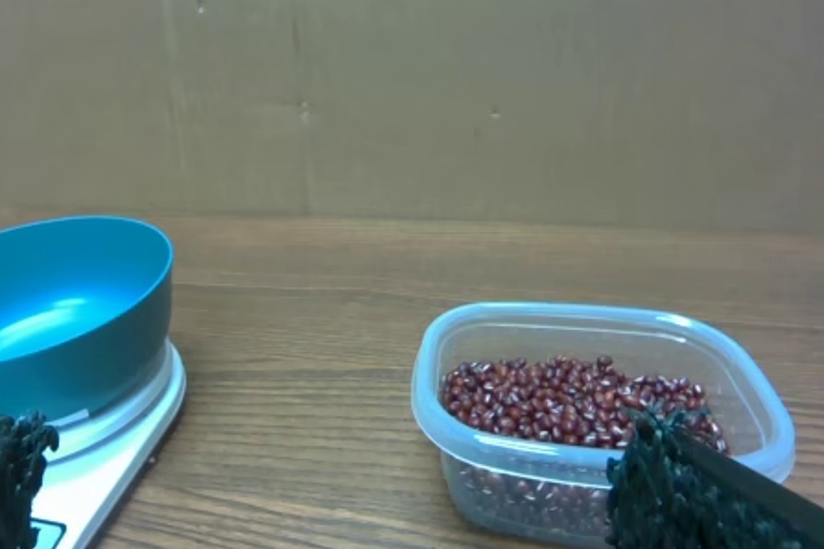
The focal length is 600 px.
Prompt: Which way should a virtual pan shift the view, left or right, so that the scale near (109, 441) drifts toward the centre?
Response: left

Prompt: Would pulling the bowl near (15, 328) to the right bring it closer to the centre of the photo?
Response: yes

